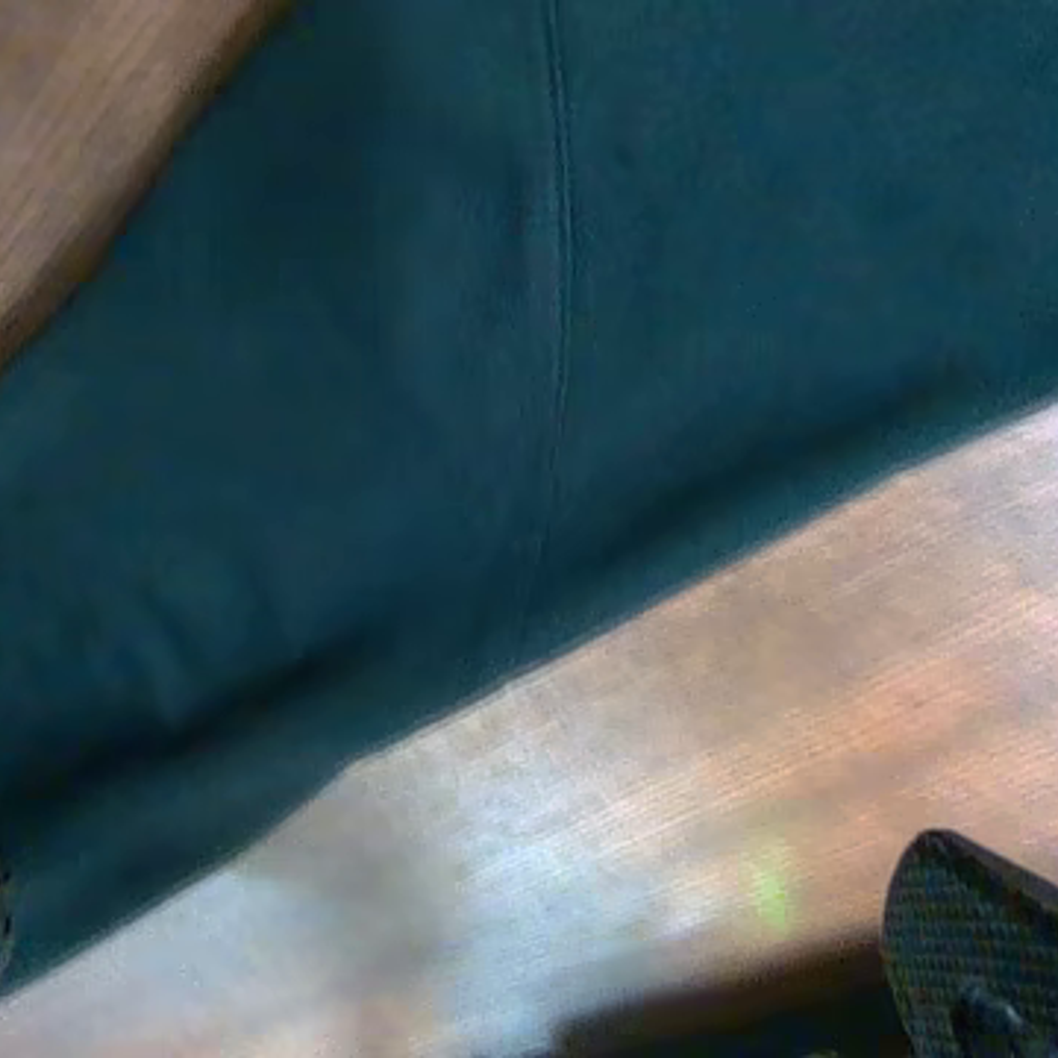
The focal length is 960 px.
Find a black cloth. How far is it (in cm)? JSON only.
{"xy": [583, 268], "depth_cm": 18.0}
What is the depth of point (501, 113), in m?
0.169
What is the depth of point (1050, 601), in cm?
19.6
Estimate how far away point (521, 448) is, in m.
0.202
